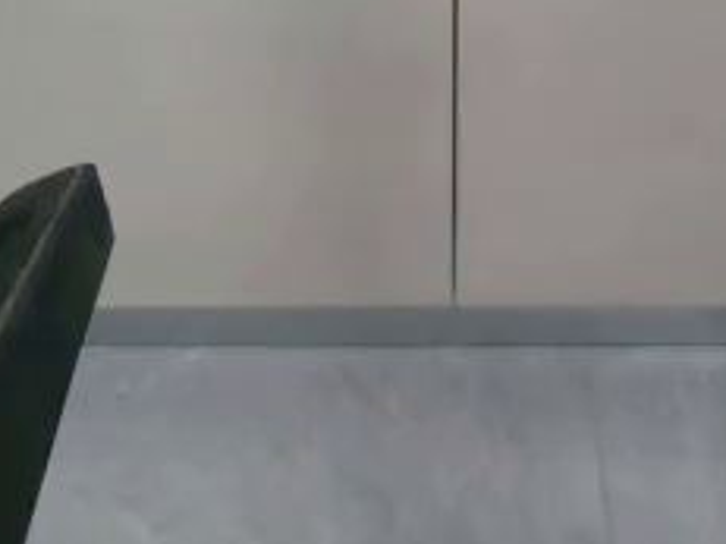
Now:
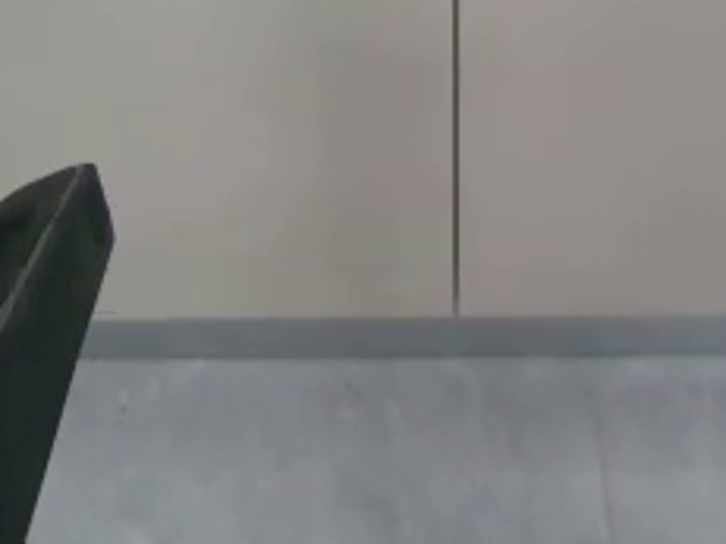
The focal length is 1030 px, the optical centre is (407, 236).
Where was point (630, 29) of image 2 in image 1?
[629, 22]
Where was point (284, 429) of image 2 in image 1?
[282, 418]
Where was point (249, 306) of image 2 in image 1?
[248, 296]
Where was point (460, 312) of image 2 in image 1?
[458, 302]
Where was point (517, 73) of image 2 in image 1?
[516, 65]
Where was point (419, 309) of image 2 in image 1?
[417, 298]
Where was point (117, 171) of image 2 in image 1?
[114, 162]
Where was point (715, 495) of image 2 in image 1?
[710, 487]
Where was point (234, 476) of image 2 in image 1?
[232, 465]
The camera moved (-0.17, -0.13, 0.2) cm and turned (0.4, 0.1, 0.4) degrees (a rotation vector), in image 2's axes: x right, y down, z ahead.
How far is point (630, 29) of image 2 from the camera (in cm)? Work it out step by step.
In image 1: (629, 22)
Lens distortion: small
With the camera's turn undone = (629, 22) rotated by (-0.4, -0.1, -0.4) degrees = (625, 28)
Parallax in x = 625 - 630 = -5 px, too small to triangulate
Estimated depth ≈ 64.5 cm
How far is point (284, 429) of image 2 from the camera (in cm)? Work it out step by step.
In image 1: (282, 418)
Lens distortion: small
With the camera's turn undone = (282, 418) rotated by (-0.4, -0.1, -0.4) degrees = (281, 426)
Parallax in x = 281 - 284 = -3 px, too small to triangulate
Estimated depth ≈ 90.3 cm
